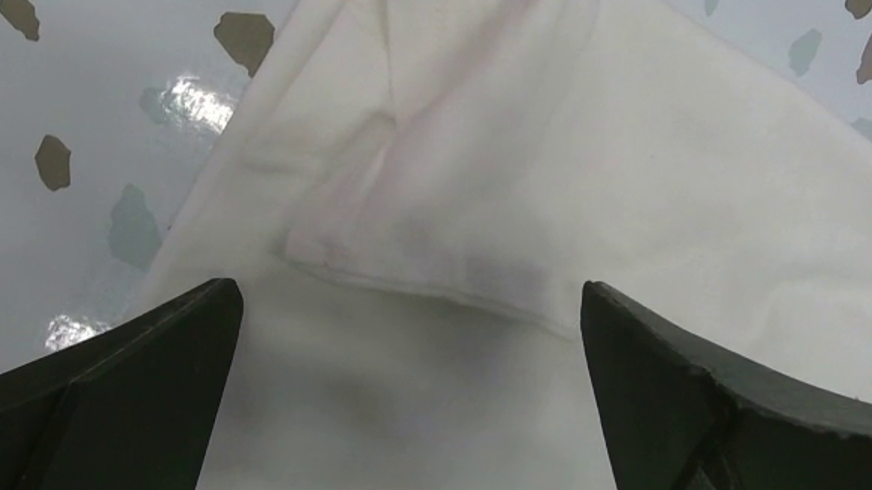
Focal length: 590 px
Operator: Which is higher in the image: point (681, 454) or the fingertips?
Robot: the fingertips
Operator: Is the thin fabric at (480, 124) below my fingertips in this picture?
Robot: no
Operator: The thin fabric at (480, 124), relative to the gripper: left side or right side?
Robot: right
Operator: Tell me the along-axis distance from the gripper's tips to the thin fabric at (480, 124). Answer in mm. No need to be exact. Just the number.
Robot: 49
